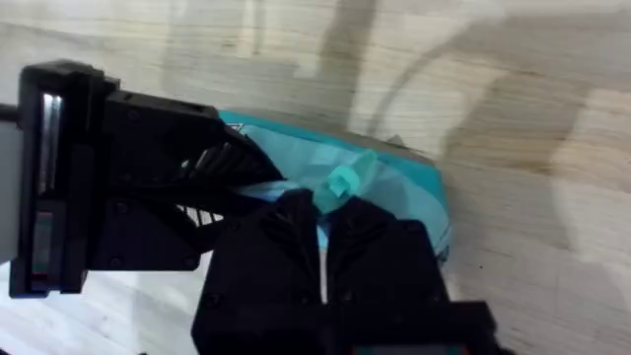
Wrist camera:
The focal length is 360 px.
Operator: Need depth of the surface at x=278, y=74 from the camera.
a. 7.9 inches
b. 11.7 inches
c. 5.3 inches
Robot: b
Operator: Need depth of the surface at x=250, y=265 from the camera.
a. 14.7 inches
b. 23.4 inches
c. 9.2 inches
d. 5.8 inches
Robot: d
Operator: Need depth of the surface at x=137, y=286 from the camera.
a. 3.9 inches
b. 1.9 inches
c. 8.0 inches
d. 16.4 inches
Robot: d
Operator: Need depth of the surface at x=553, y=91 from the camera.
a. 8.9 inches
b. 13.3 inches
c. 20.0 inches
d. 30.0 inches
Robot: a
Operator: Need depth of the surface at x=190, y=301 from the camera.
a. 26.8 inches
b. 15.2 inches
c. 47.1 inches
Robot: b
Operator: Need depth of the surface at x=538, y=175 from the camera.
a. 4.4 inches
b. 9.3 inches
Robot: b
